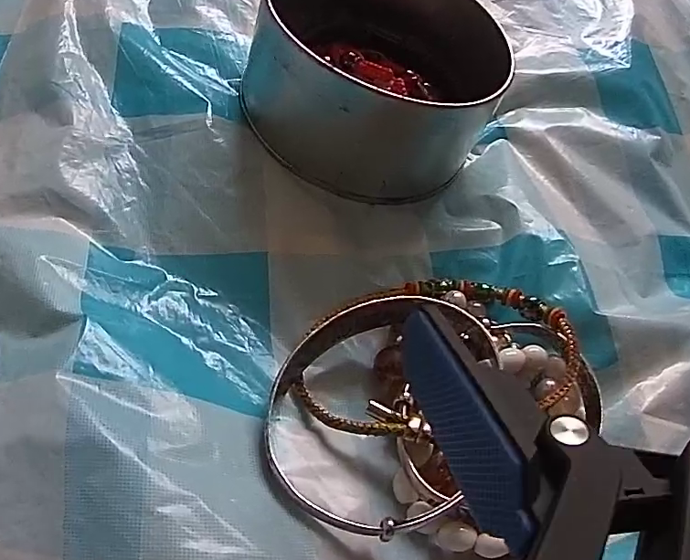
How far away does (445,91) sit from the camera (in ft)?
0.741

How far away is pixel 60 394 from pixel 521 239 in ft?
0.509

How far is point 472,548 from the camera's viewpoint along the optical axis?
133mm

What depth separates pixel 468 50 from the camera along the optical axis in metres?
0.217

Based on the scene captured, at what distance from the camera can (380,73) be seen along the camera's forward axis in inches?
8.24

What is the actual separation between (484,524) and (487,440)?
1.4 centimetres

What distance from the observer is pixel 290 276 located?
17.3 cm

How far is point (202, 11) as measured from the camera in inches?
8.78

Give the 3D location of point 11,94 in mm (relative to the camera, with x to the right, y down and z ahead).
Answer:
(-127, -69, 180)

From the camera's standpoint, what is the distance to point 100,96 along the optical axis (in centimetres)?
18.5

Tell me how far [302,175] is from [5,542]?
15.0 centimetres

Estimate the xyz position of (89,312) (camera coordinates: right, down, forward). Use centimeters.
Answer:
(-6.5, 1.0, 13.5)

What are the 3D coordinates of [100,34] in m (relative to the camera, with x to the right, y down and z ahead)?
(-0.098, -0.100, 0.198)

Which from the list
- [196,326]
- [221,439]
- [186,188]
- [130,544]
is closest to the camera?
[130,544]

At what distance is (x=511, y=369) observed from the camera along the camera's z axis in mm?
159

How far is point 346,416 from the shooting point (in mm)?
155

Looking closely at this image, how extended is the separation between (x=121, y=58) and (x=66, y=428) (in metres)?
0.152

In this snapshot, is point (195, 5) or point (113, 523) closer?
point (113, 523)

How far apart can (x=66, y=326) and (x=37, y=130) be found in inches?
3.35

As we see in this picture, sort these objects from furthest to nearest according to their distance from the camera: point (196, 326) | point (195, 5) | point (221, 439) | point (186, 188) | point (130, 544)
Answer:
1. point (195, 5)
2. point (186, 188)
3. point (196, 326)
4. point (221, 439)
5. point (130, 544)

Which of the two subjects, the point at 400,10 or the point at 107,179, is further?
the point at 400,10

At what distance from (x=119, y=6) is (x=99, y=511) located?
8.06 inches

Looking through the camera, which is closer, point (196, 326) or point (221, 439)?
point (221, 439)
